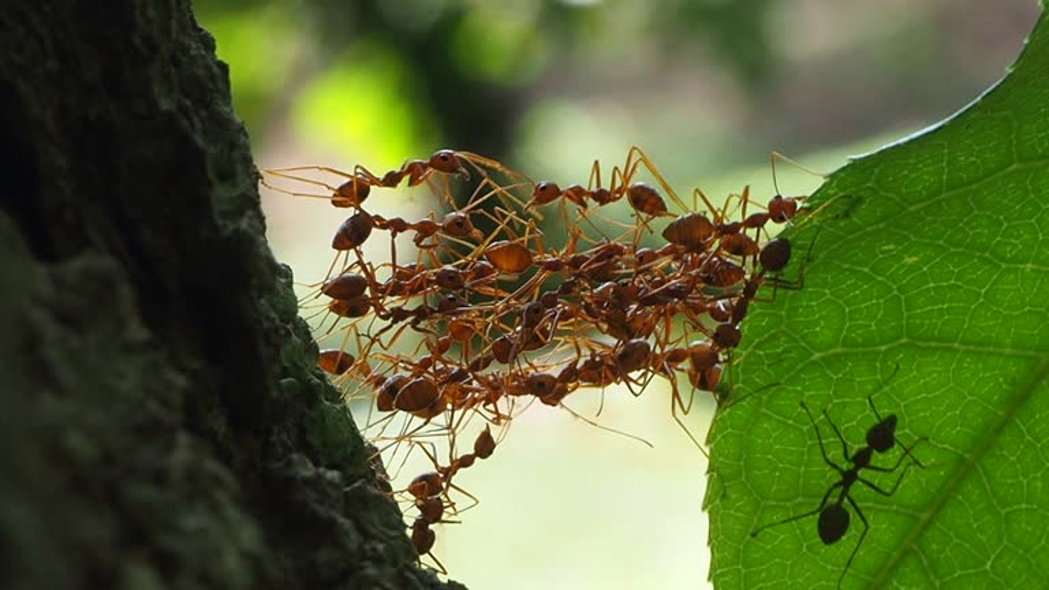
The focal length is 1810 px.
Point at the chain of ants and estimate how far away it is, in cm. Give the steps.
Pixel: (533, 299)
Endpoints: (328, 332), (787, 254)
Span in pixels = √((787 - 328)² + (332 - 254)²) = 466 px
Real span ≈ 2.7 cm
Depth = focal length × real span / span in pixels = 1810 × 2.7 / 466 = 10.5 cm
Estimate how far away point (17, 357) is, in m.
0.06
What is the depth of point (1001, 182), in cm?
8.8
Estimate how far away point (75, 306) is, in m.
0.06
